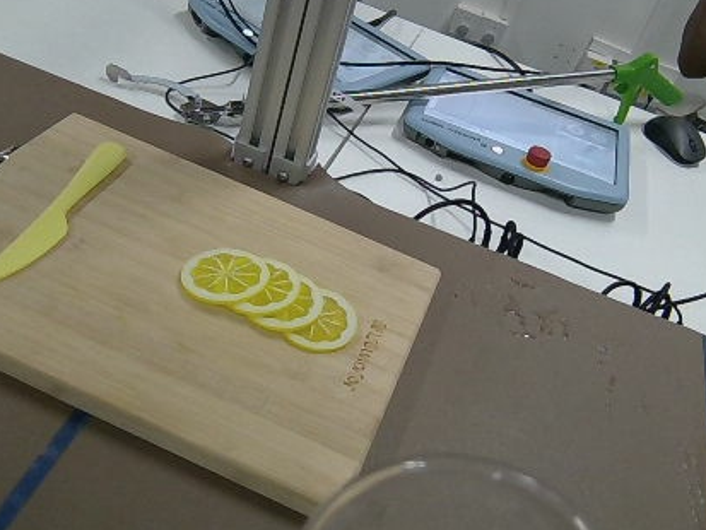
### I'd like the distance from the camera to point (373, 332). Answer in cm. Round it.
Maybe 55 centimetres.

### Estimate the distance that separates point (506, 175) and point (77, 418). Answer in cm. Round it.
They're about 65 centimetres apart.

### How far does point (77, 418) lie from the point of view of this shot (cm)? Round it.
46 centimetres from the camera.

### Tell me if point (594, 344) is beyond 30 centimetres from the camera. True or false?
true

